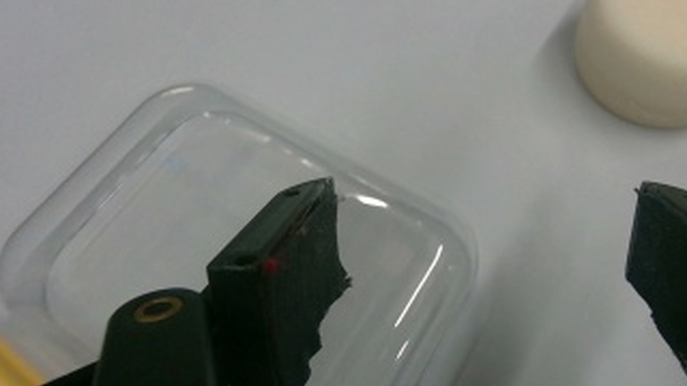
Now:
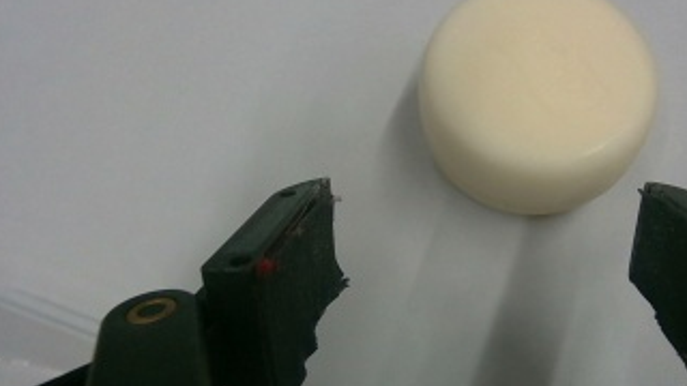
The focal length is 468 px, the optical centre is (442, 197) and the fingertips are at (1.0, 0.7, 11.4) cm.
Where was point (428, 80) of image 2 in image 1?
out of view
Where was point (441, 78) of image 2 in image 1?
out of view
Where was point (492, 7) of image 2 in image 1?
out of view
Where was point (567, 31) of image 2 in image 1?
out of view
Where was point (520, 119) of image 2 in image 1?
[670, 30]
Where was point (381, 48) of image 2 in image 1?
out of view
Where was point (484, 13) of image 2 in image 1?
out of view
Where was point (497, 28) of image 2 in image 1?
out of view
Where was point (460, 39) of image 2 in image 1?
out of view
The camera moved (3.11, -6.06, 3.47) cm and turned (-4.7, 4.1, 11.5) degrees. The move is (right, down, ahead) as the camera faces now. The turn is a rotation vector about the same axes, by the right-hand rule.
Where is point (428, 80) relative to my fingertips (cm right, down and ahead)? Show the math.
In image 1: out of view, so can't triangulate
Depth ≈ 12.3 cm
Right of the camera = (x - centre x) × depth / focal length = (428 - 442) × 12.3 / 468 = -0.4 cm
Down from the camera = (y - centre y) × depth / focal length = (80 - 197) × 12.3 / 468 = -3.1 cm
Offset = (right, down, depth) - fingertips = (-0.4, -3.1, 12.3) - (1.0, 0.7, 11.4) = (-1.4, -3.8, 0.9) cm
Between the fingers? no
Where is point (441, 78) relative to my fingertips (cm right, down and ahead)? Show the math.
In image 1: out of view, so can't triangulate
Depth ≈ 12.1 cm
Right of the camera = (x - centre x) × depth / focal length = (441 - 442) × 12.1 / 468 = 0.0 cm
Down from the camera = (y - centre y) × depth / focal length = (78 - 197) × 12.1 / 468 = -3.1 cm
Offset = (right, down, depth) - fingertips = (0.0, -3.1, 12.1) - (1.0, 0.7, 11.4) = (-1.0, -3.8, 0.7) cm
Between the fingers? no
